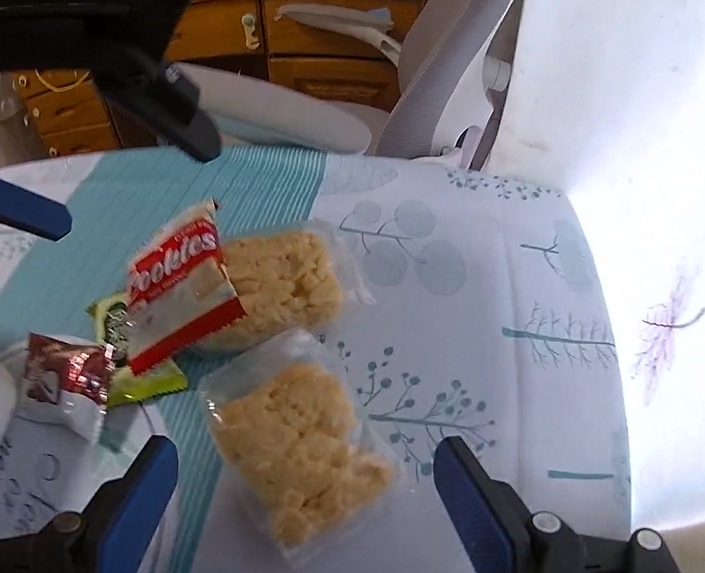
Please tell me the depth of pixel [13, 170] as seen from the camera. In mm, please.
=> Approximately 344 millimetres.
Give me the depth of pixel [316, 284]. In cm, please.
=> Approximately 20 centimetres.
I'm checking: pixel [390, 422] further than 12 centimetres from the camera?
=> Yes.
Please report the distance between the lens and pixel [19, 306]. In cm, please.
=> Approximately 22 centimetres.
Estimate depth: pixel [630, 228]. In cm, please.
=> Approximately 24 centimetres.
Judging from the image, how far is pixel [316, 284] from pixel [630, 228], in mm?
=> Approximately 234 millimetres.
